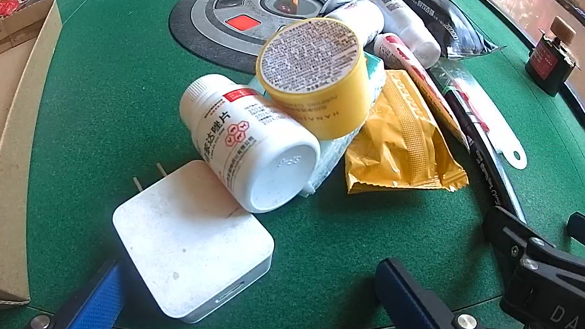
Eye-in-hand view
Which side of the image would the white plug charger move toward on its way to the yellow packet, the left or the right? Right.
Relative to the yellow round tub at (x=319, y=75), how far left/right, up/down and forward/back is the white plug charger at (x=191, y=239), using the camera's directions? 4.4 cm to the left, then 5.7 cm down, then 0.3 cm forward.
To get to the yellow packet, does the white plug charger need to travel up or down in the frame? Up.
To get to the white pill bottle, must the yellow packet move right or left in the picture? Left.
Toward the white plug charger, does the white pill bottle need to move up or down in the image? Down.
Is the white pill bottle too wide to fit between gripper fingers that open to 6 cm? Return a boolean. False
